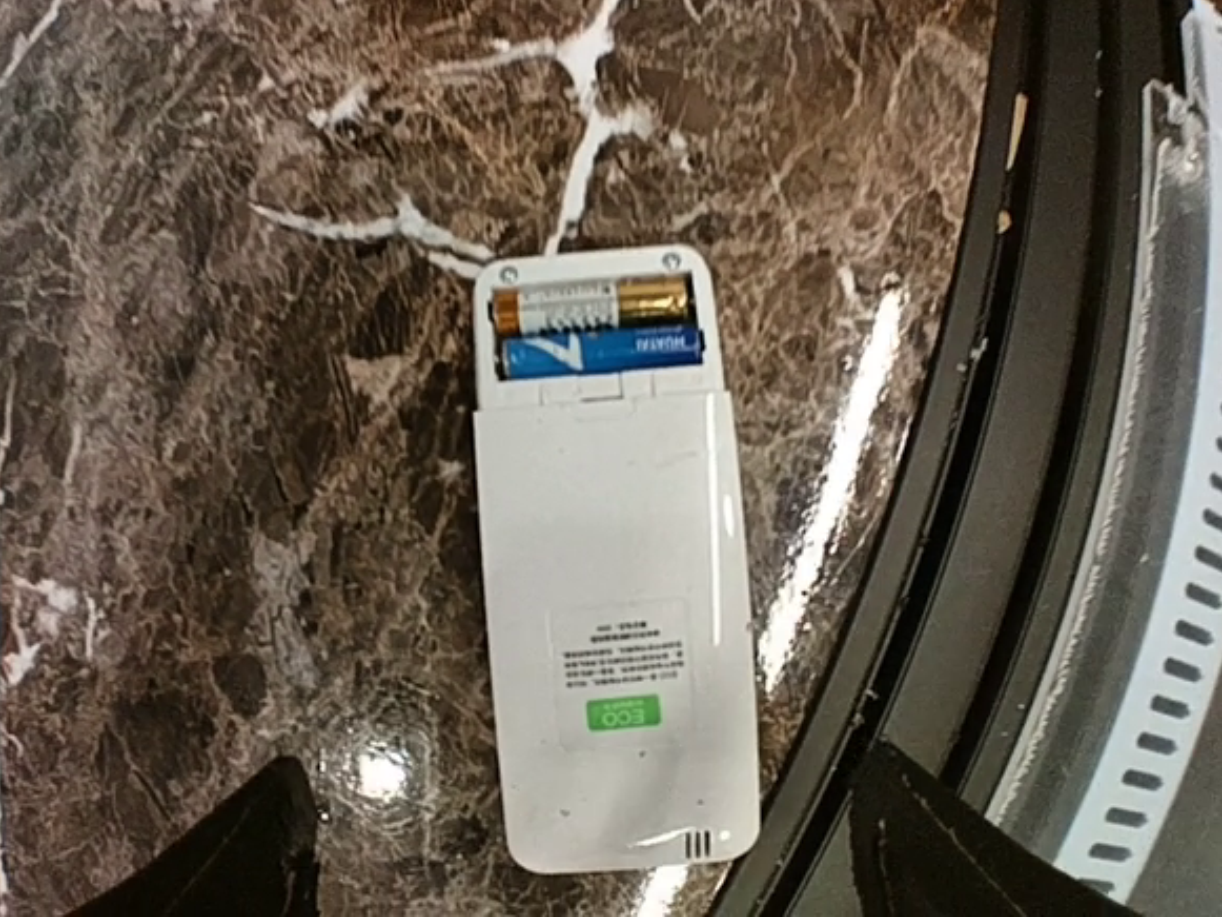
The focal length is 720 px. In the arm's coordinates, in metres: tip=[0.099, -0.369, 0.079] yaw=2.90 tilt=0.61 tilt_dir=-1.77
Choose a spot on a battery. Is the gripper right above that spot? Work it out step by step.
Battery: at (617, 350)
Spot straight below the gripper: (592, 723)
Error right in the image ≈ 0.007 m
Error up in the image ≈ 0.078 m
Image right, in the arm's axes = (cos(yaw), sin(yaw)) = (cos(2.90), sin(2.90)) = (-0.971, 0.239)
Image up, in the arm's axes = (-sin(yaw), cos(yaw)) = (-0.239, -0.971)
Move = error right × image right + error up × image up = 0.007 × (-0.971, 0.239) + 0.078 × (-0.239, -0.971) = (-0.025, -0.074) m
New position = tip + move = (0.099, -0.369) + (-0.025, -0.074) = (0.074, -0.443) m
Length of the move = √((-0.025)² + (-0.074)²) = 0.078 m
Lined up (within 0.02 m)? 0.078 ≥ 0.02, so no
